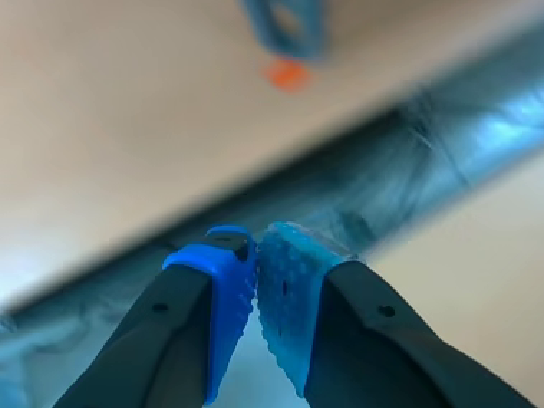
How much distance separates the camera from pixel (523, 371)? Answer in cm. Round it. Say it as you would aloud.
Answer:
thirty-seven centimetres
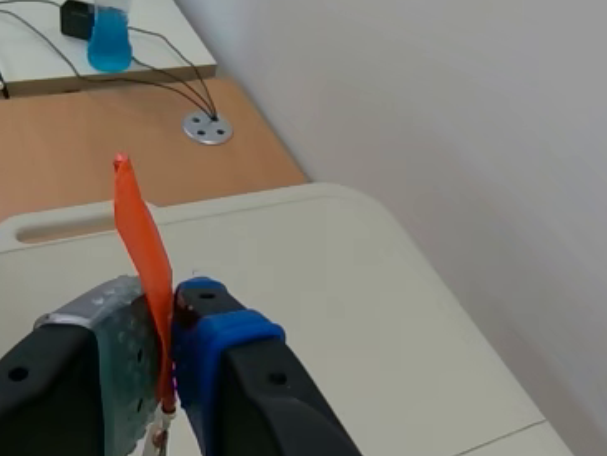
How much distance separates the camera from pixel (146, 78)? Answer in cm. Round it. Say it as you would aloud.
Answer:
one hundred two centimetres
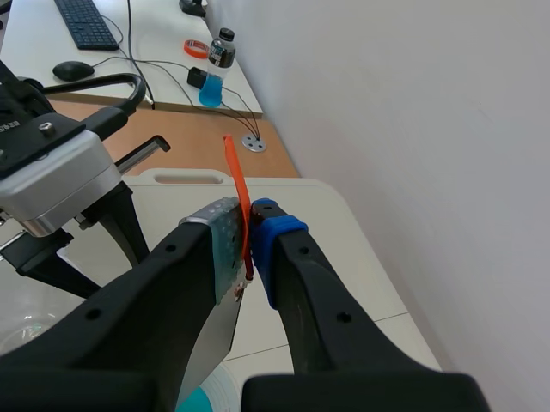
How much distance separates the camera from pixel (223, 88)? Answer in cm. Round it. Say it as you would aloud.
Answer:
one hundred nine centimetres
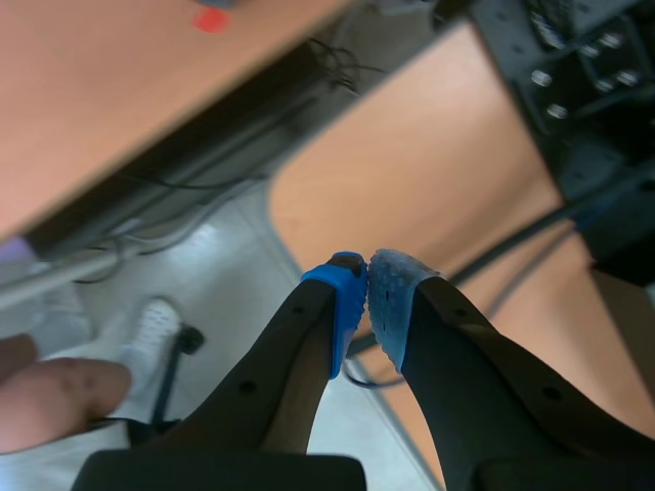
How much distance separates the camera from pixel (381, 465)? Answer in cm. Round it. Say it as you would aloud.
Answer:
one hundred twenty-four centimetres
